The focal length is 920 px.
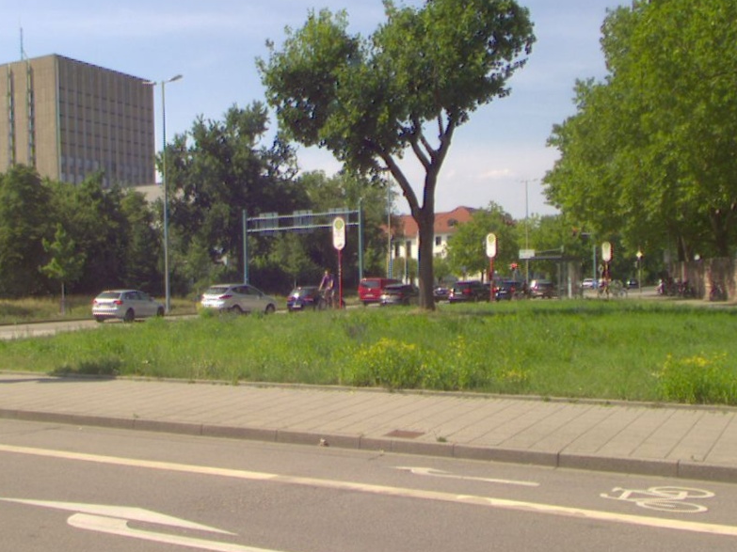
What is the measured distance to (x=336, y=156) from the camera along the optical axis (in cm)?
3089

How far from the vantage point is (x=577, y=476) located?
8.20 m

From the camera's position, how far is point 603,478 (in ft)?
26.8

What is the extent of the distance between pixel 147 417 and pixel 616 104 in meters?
35.8

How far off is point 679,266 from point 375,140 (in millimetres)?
42397

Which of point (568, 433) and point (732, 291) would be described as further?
point (732, 291)

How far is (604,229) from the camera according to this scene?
5824 cm

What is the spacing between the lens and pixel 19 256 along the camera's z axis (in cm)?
6879

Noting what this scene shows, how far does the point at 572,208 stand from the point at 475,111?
26856 millimetres

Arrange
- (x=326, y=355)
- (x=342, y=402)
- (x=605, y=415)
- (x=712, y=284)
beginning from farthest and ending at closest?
(x=712, y=284)
(x=326, y=355)
(x=342, y=402)
(x=605, y=415)

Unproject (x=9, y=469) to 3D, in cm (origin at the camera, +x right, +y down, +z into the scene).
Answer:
(-329, 171, 812)

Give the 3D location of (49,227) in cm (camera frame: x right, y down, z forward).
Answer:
(-2482, -368, 6966)

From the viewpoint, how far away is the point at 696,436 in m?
9.36

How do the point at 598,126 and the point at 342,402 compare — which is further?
the point at 598,126

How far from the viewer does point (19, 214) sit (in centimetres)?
7006

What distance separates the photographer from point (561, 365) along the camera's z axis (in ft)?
46.8

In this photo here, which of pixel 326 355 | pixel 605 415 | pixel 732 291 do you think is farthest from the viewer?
pixel 732 291

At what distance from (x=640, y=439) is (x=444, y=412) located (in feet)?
8.01

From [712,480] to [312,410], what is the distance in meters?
4.69

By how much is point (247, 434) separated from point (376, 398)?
2539 millimetres

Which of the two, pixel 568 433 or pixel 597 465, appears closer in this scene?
pixel 597 465

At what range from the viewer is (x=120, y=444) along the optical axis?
963 centimetres

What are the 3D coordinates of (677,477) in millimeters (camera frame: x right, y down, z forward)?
(2576, 1646, 8123)
